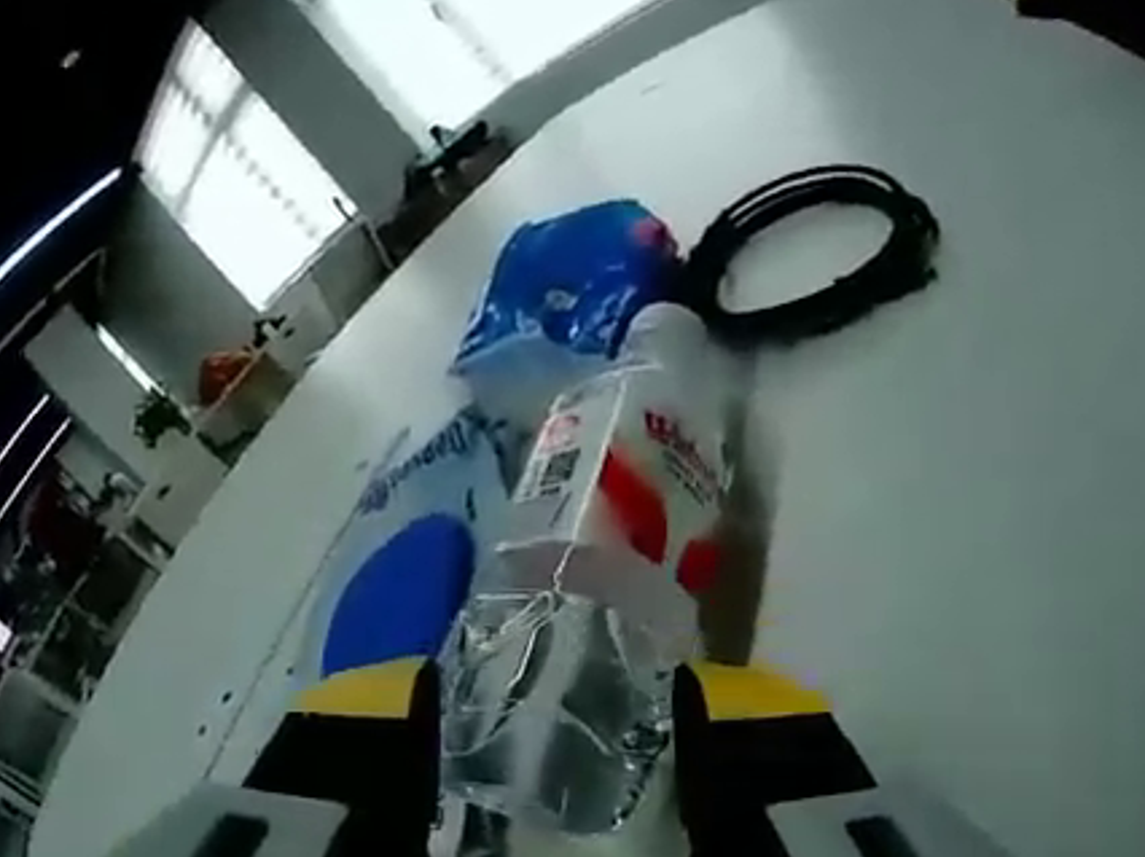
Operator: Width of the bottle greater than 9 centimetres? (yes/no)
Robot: No
